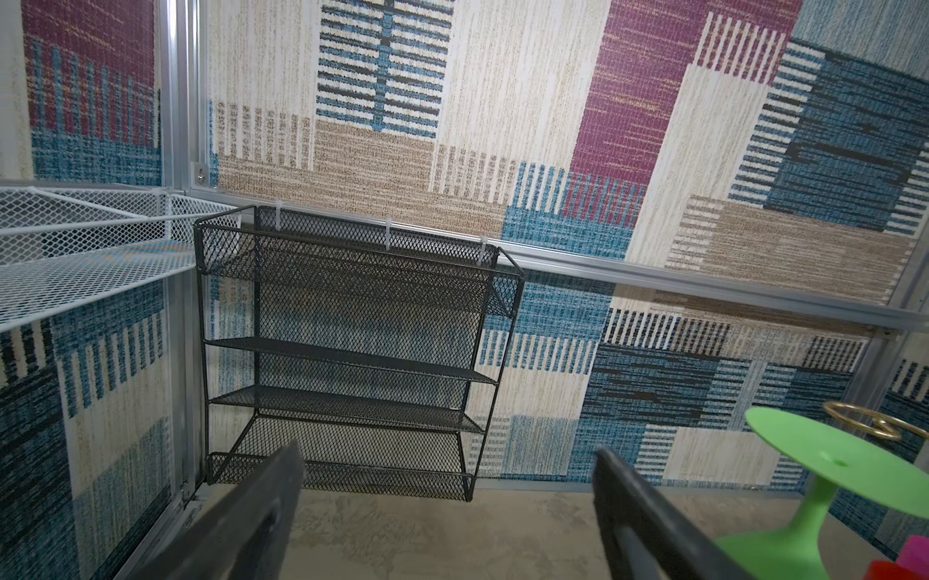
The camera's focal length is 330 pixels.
> How far should I advance the hand so its fingertips are level with the rack @ (369,307) in inches?
14.3 in
> How far to the left or right of where the gripper is pointing is the rack @ (369,307) in inches?
left: 4.8 in
